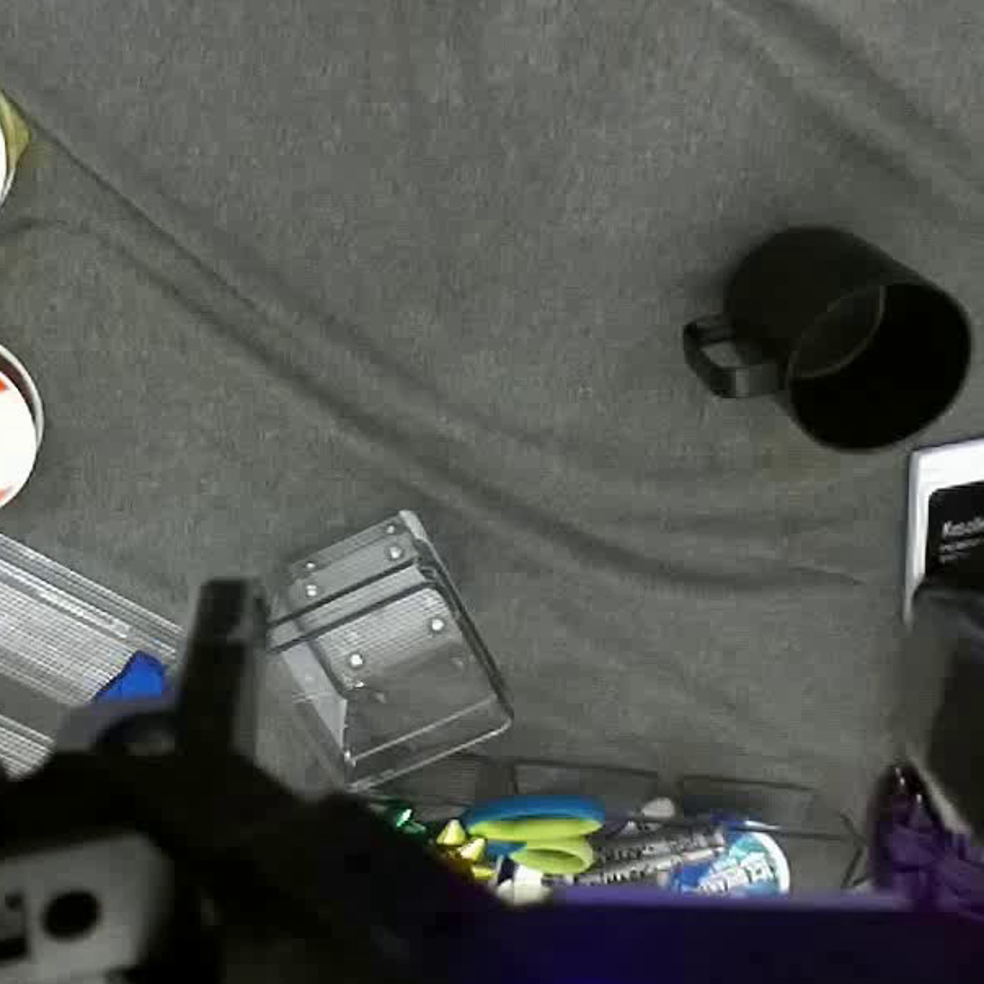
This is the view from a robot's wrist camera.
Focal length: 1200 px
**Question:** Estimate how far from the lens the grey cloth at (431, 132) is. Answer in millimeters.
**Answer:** Approximately 572 mm.

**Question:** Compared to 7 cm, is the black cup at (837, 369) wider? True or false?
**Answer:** True.

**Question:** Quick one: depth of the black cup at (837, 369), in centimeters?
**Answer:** Approximately 61.7 cm.

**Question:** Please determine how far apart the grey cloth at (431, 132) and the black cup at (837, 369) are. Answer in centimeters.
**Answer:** Approximately 24.2 cm.

